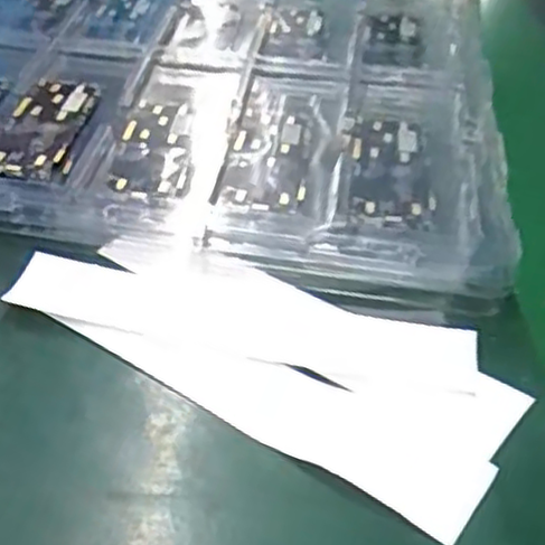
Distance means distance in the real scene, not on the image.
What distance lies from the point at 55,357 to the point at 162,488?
0.294 feet

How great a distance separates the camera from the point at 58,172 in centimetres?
42.7

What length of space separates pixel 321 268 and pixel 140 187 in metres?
0.12

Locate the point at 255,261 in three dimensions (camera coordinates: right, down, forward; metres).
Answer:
(-0.010, -0.005, 0.394)

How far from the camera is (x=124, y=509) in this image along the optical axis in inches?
10.58

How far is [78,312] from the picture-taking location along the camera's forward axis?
354 mm

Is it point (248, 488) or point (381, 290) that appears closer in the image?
point (248, 488)

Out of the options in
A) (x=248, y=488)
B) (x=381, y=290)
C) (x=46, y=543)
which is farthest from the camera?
(x=381, y=290)

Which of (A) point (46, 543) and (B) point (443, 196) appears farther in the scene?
(B) point (443, 196)

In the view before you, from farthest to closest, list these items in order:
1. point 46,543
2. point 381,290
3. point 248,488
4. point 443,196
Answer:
1. point 443,196
2. point 381,290
3. point 248,488
4. point 46,543

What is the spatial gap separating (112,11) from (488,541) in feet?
1.63

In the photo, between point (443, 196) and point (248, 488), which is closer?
point (248, 488)

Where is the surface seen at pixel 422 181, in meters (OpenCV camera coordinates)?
(0.080, -0.047, 0.457)

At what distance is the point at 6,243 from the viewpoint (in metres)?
0.39

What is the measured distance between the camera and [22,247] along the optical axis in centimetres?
38.5

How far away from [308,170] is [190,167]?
67 mm

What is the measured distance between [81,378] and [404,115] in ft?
0.98

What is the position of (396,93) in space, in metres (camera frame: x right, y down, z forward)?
(0.076, -0.112, 0.541)

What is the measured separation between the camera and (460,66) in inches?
21.49

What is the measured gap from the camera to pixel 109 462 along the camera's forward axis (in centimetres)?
28.6

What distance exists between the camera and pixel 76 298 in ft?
1.19

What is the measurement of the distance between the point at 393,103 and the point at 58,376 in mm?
313

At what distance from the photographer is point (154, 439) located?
299 mm
